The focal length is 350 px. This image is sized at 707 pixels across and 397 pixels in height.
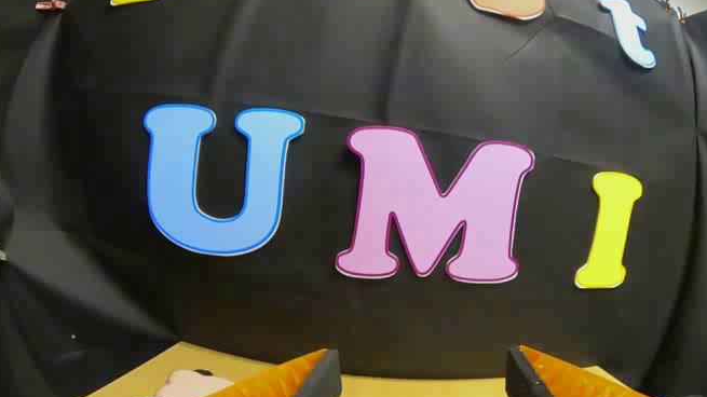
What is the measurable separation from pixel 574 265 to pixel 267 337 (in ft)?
2.290

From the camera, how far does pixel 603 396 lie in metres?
0.074

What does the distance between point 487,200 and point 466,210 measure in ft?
0.154

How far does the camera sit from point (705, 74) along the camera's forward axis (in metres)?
0.614

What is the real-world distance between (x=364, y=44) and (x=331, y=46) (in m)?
0.066

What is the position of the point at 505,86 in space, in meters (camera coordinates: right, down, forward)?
(0.302, -0.264, 0.636)

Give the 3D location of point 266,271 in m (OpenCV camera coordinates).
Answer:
(-0.182, 0.164, 0.681)

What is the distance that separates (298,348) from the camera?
70.5cm

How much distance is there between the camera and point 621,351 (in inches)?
24.78

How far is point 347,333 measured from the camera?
688mm

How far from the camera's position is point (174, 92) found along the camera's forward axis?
66.7 centimetres

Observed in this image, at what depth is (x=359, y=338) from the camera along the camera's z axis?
0.687m

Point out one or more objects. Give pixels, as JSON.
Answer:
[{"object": "pink suitcase", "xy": [193, 387]}]

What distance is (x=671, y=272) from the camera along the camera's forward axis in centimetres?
60.3

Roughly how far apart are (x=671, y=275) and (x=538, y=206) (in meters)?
0.494
